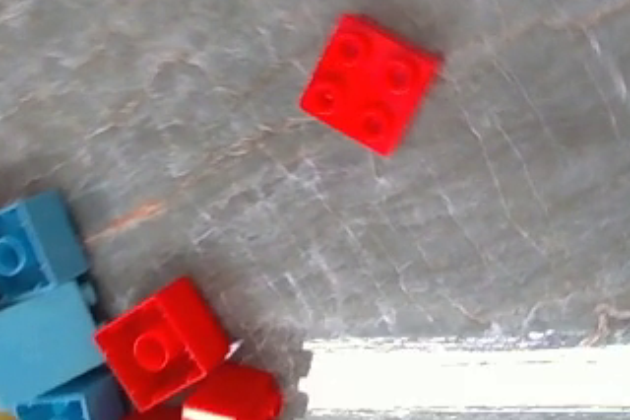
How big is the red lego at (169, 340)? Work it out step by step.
Actual span ≈ 3.8 cm
Edge pixels: (116, 373), (213, 314)
Span in the image = √((213 − 116)² + (373 − 314)²) = 114 px
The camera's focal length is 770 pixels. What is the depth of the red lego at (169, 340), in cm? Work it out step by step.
Depth = focal length × actual span / span in the image = 770 × 3.8 / 114 = 25.7 cm
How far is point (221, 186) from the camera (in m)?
0.26
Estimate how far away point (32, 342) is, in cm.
26.2
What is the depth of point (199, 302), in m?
0.26
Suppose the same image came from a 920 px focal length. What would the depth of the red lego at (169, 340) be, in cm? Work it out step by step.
Depth = focal length × actual span / span in the image = 920 × 3.8 / 114 = 30.7 cm
